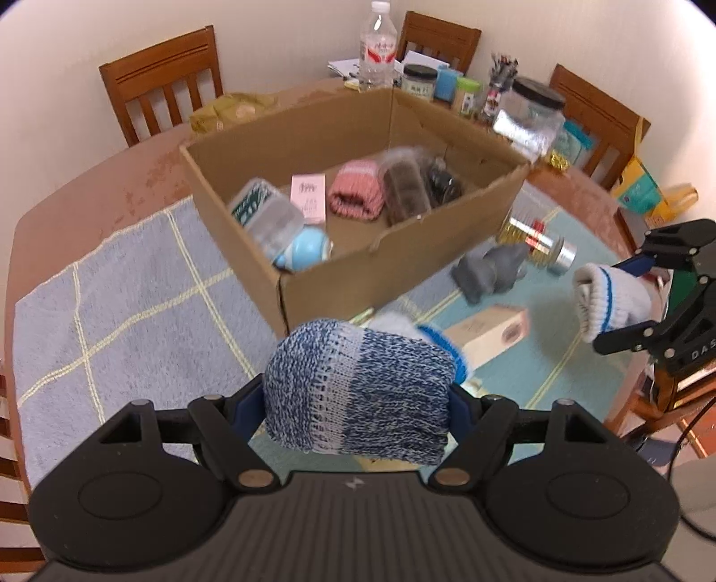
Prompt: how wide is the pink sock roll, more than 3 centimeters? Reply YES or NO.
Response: YES.

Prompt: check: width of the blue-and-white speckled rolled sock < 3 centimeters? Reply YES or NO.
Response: NO.

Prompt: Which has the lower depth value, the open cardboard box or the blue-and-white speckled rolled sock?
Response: The blue-and-white speckled rolled sock.

